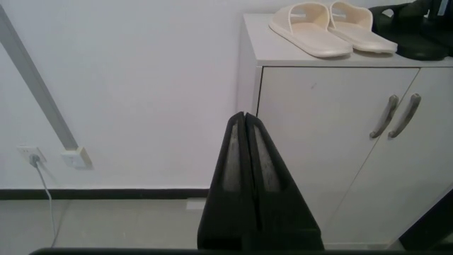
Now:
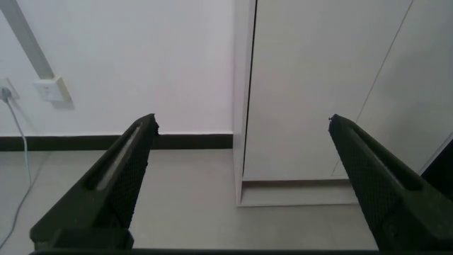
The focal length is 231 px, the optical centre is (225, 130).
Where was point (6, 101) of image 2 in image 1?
[35, 166]
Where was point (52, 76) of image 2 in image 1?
[76, 147]
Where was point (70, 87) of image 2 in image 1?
[91, 155]
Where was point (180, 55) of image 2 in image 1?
[188, 136]
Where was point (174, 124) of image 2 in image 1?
[180, 181]
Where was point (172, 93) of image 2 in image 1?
[179, 161]
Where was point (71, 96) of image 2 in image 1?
[92, 161]
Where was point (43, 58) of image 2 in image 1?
[70, 136]
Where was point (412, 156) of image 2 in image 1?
[373, 233]
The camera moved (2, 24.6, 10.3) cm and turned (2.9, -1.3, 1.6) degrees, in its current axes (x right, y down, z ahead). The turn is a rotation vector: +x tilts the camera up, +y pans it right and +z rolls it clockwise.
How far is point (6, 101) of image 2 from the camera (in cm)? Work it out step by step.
Match in image 1: (35, 166)
Lens distortion: small
Without the rotation = (35, 166) rotated by (-2.9, 1.3, -1.6) degrees = (43, 183)
Parallax in y = 183 - 101 = 82 px
Pixels from centre = 183 - 130 = 53 px
Depth = (focal length * move down - pixels from centre * move ahead) / parallax = (231 * 24.6 - 53 * 10.3) / 82 = (5682.6 - 545.9) / 82 = 5136.7 / 82 = 62.6 cm
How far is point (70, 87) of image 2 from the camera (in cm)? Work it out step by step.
Match in image 1: (91, 155)
Lens distortion: small
Without the rotation = (91, 155) rotated by (-2.9, 1.3, -1.6) degrees = (98, 170)
Parallax in y = 170 - 87 = 83 px
Pixels from centre = 170 - 130 = 40 px
Depth = (focal length * move down - pixels from centre * move ahead) / parallax = (231 * 24.6 - 40 * 10.3) / 83 = (5682.6 - 412) / 83 = 5270.6 / 83 = 63.5 cm
